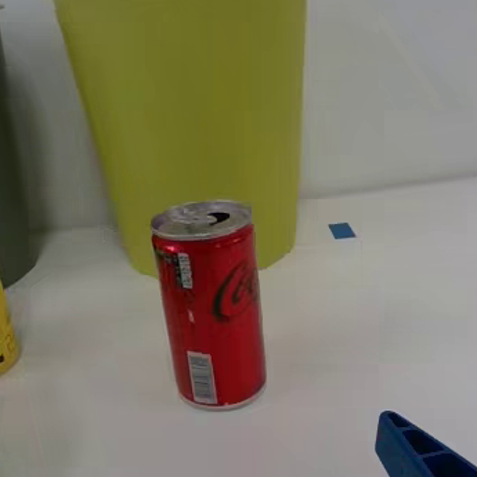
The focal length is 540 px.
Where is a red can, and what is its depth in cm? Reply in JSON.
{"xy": [210, 303], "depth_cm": 26.3}
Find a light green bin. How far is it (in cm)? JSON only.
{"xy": [194, 97], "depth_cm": 37.2}
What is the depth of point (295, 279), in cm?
42.6
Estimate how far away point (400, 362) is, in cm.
31.5
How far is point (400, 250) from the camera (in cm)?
44.6
